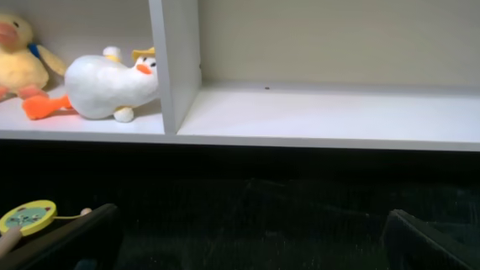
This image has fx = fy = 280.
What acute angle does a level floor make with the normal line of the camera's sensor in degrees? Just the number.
30
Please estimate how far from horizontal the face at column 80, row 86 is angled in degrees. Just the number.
73
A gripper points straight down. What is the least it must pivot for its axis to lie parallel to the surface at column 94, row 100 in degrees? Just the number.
0
